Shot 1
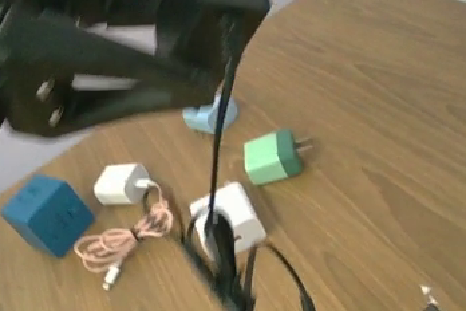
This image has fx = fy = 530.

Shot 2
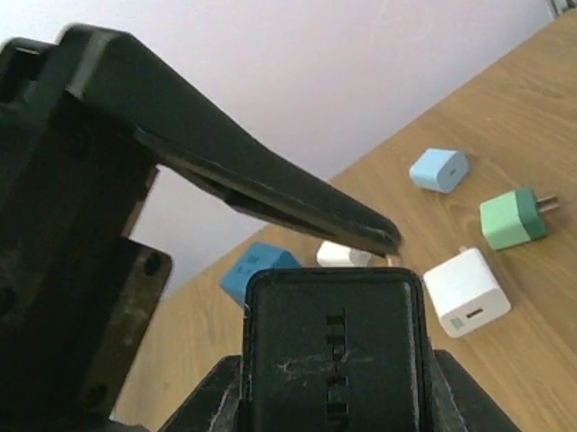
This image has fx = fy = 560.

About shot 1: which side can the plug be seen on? left
